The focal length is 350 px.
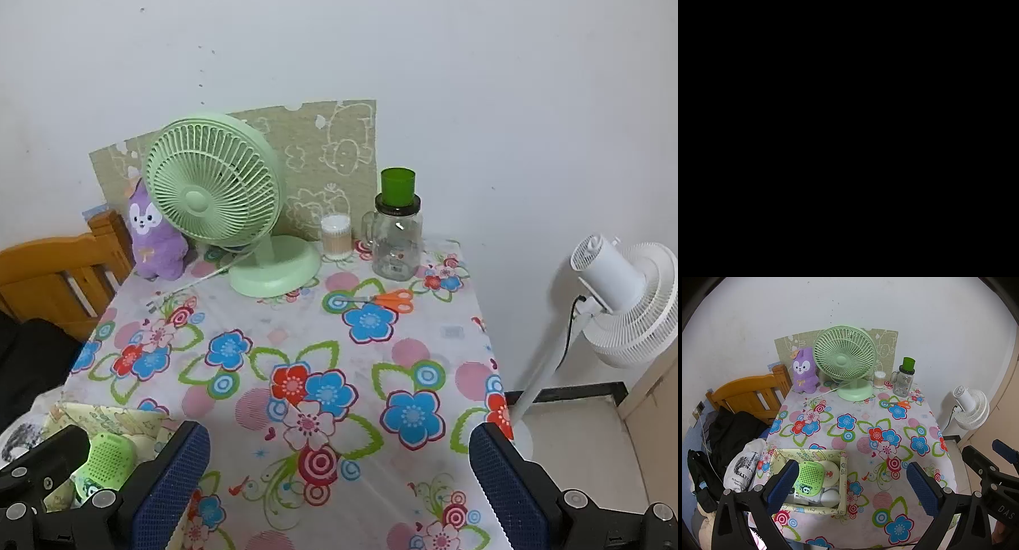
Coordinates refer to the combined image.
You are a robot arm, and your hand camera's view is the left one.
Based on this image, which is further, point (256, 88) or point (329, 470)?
point (256, 88)

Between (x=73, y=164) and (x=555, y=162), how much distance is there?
1.019 m

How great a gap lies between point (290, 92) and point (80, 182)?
514 mm

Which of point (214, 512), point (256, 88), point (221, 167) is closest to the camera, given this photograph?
point (214, 512)

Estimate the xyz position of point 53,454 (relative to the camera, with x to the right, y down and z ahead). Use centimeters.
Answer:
(-11.2, 6.3, 8.7)

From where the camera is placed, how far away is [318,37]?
0.478 meters

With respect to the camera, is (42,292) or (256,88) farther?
(42,292)

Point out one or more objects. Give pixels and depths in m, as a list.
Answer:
- white standing fan [625,305]: 0.515 m

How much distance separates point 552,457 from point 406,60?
1.255 m

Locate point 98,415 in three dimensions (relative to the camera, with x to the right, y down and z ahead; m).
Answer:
(-0.285, 0.152, 0.315)

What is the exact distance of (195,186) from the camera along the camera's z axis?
41.7 cm

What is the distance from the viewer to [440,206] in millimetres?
664

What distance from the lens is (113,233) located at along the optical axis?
25.75 inches

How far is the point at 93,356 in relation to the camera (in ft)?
1.658

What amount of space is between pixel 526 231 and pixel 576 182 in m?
0.163

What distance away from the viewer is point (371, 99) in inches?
21.47

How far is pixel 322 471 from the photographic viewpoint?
0.343 meters

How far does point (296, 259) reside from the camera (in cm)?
63.0
